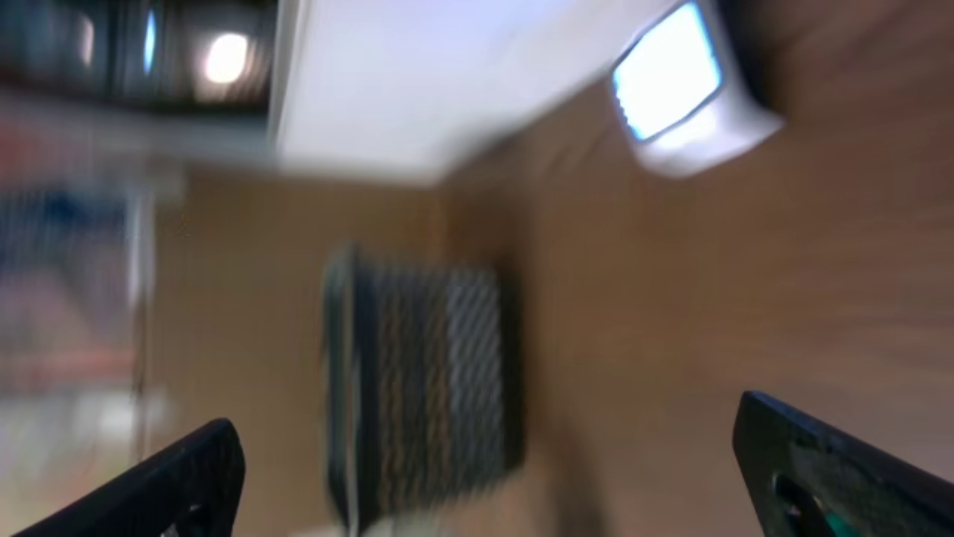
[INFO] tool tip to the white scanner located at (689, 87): 383 mm.
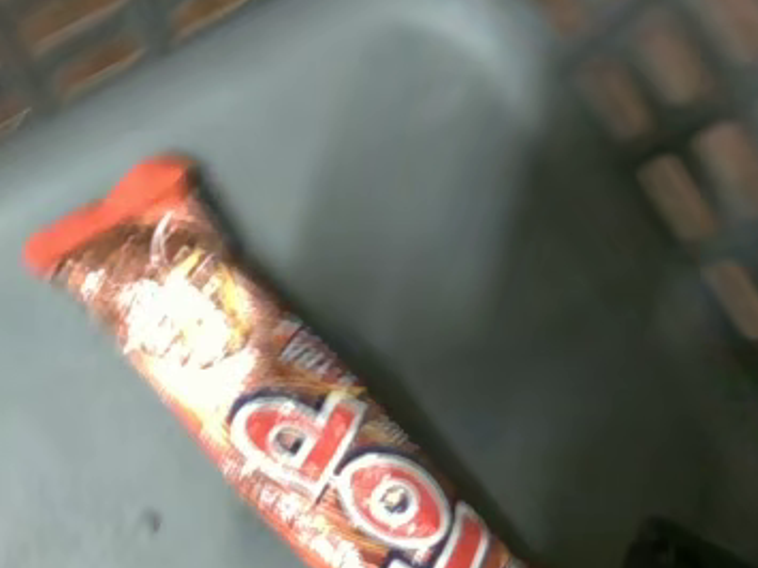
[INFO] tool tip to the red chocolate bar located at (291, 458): 96 mm.
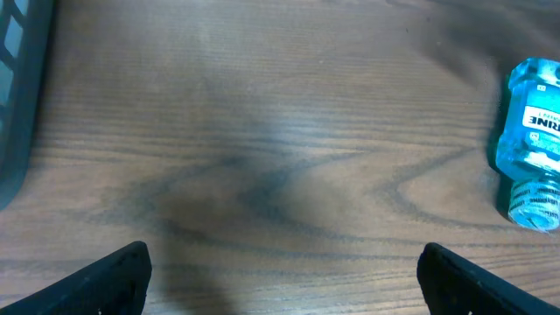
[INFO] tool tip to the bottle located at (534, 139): 263 mm.
